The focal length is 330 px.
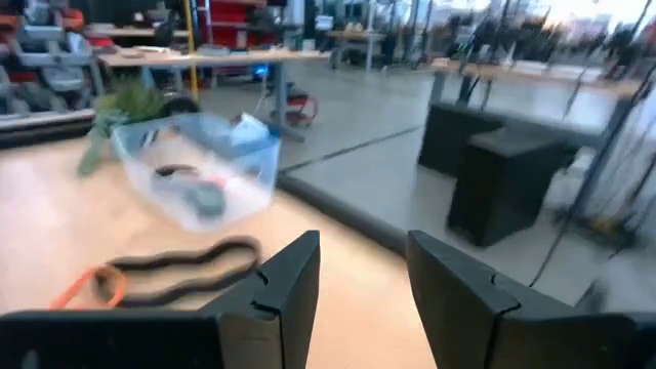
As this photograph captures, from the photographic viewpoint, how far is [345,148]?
2955mm

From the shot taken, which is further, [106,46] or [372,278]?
[106,46]

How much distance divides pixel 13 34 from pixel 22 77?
8.29 inches

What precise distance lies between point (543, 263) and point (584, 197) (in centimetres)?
69.9

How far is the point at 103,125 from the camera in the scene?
53.3 centimetres

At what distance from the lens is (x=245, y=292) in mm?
64

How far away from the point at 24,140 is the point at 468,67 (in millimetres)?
2274

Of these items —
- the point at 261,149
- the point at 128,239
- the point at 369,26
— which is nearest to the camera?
the point at 128,239

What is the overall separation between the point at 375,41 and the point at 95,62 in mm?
4071

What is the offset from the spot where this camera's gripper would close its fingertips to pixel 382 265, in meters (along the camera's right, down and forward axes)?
(0.042, 0.061, 0.225)

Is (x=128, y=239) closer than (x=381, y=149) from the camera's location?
Yes

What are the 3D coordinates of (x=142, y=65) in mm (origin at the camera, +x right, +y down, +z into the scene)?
(-1151, -746, 2025)

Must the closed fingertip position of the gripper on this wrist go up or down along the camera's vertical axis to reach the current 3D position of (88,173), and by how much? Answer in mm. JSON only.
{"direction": "up", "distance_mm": 37}

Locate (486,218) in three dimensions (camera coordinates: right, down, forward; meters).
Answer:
(0.785, 0.163, 1.661)

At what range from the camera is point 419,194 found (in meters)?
2.239

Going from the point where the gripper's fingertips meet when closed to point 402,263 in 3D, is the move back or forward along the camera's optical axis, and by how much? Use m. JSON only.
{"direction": "forward", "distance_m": 0.229}

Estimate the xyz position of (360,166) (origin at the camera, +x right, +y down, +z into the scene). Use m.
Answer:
(0.236, -0.155, 2.602)

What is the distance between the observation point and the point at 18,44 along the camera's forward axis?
1649 mm

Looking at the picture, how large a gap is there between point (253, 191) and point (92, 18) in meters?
4.202

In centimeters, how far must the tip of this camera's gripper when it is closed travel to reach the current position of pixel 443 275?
3.5

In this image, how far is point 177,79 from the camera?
135.93 inches

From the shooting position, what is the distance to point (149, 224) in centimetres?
38.0

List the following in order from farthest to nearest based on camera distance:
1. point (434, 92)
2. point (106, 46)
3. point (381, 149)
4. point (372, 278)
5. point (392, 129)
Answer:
1. point (392, 129)
2. point (381, 149)
3. point (434, 92)
4. point (106, 46)
5. point (372, 278)

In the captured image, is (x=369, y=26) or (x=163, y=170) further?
(x=369, y=26)

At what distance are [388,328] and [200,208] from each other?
0.736 ft

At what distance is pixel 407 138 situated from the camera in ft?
10.643

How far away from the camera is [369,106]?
4.265 m
